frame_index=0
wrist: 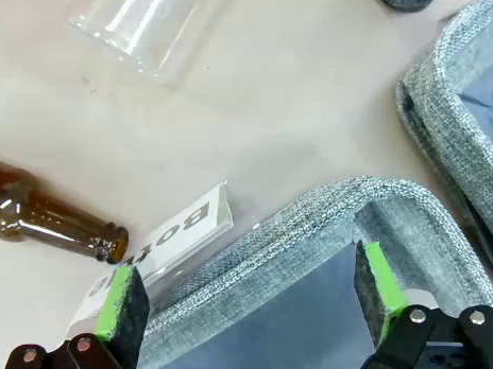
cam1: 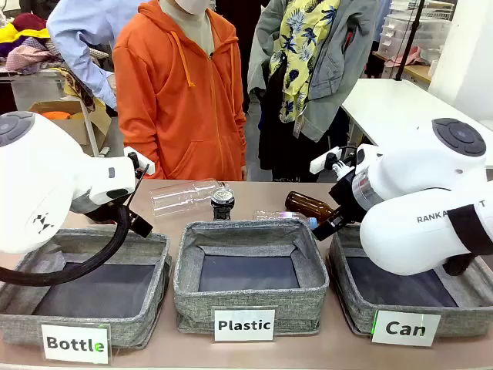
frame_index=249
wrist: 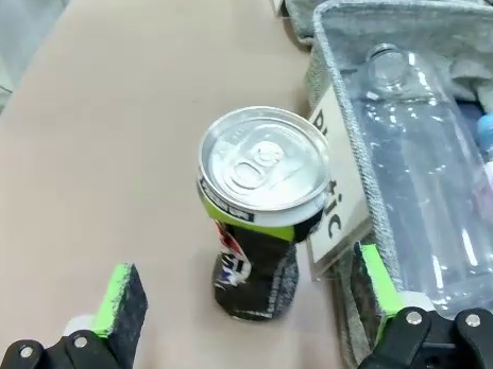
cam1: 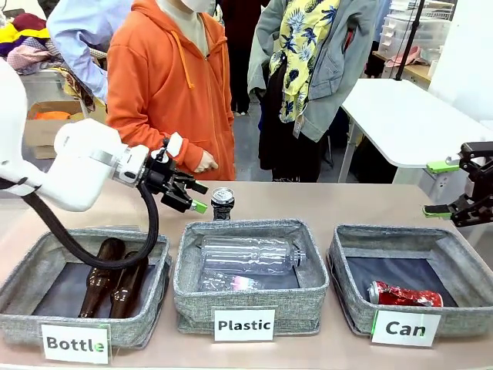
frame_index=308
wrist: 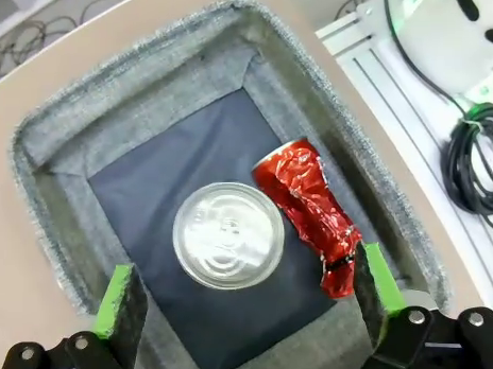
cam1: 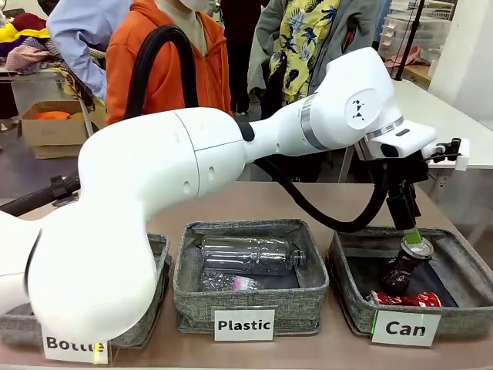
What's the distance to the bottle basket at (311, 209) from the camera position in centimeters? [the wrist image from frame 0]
18.0
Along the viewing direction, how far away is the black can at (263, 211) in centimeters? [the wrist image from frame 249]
14.0
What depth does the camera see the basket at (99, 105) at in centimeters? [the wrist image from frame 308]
27.4
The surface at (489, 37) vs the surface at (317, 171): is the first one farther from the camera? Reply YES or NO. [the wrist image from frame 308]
YES
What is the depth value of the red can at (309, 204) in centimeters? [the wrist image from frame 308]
27.5
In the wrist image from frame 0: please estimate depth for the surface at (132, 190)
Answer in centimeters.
25.8
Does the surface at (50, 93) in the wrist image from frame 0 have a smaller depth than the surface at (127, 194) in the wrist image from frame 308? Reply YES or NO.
YES
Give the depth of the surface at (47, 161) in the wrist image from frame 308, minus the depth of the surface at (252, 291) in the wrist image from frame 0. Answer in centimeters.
4.3
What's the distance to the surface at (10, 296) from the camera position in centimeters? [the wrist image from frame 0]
26.6
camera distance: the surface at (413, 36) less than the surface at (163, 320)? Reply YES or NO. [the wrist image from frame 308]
NO
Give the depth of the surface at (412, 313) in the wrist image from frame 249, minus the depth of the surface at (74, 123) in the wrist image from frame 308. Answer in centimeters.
-17.5
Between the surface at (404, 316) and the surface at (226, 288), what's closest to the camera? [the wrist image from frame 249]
surface at (404, 316)
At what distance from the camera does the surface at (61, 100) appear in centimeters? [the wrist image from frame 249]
35.3
